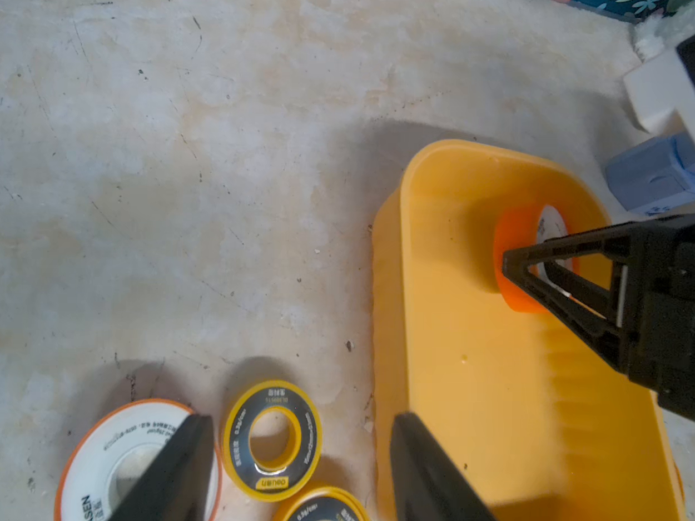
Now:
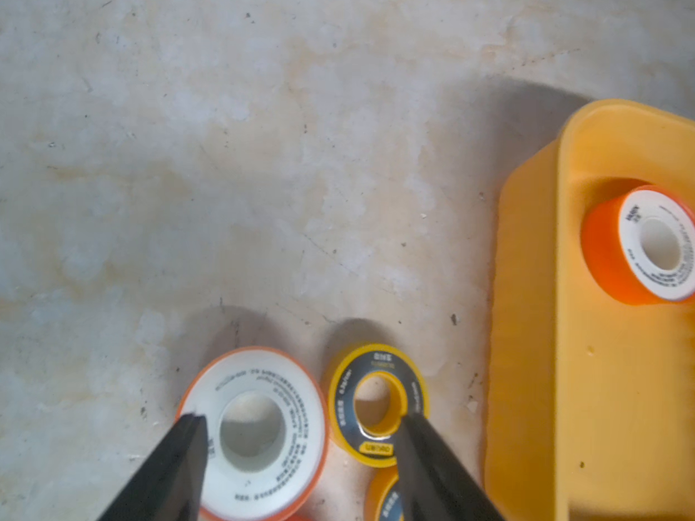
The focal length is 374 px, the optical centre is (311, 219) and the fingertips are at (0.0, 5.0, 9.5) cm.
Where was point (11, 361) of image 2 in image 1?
out of view
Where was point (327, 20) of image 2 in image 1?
[220, 74]
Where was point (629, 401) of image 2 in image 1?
[501, 398]
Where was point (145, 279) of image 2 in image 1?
[33, 342]
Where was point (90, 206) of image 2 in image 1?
out of view
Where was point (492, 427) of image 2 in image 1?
[382, 445]
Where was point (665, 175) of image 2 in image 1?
[502, 201]
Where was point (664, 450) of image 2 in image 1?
[533, 438]
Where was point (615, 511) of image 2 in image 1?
[497, 502]
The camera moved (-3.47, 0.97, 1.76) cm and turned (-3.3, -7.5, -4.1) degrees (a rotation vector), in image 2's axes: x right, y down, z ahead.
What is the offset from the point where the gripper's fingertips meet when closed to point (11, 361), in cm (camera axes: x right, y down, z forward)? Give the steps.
In image 1: out of view, so can't triangulate
Depth ≈ 18.0 cm
Right of the camera ≈ -14.4 cm
Down from the camera ≈ 6.4 cm
From the fingertips = (right, down, depth) − fingertips = (-14.4, 6.4, 18.0) − (0.0, 5.0, 9.5) = (-14.4, 1.4, 8.5) cm
If I closed now, would that point be between the fingertips? no
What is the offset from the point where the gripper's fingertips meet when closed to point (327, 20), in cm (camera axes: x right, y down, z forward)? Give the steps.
In image 1: (220, 74)
Lens distortion: small
With the camera's turn undone = (220, 74) rotated by (3.3, 7.5, 4.1) degrees = (280, 48)
Parallax in x = 280 − 327 = -47 px
Pixels from centre = 280 − 311 = -31 px
Depth = (focal length × move right − pixels from centre × move ahead) / parallax = (374 × (-3.47) − (-31) × 1.76) / (-47) = (-1297.78 − (-54.56)) / (-47) = -1243.22 / (-47) = 26.5 cm
Right of the camera ≈ 1.2 cm
Down from the camera ≈ -13.3 cm
From the fingertips = (right, down, depth) − fingertips = (1.2, -13.3, 26.5) − (0.0, 5.0, 9.5) = (1.2, -18.3, 17.0) cm
If I closed now, would that point be between the fingertips? no
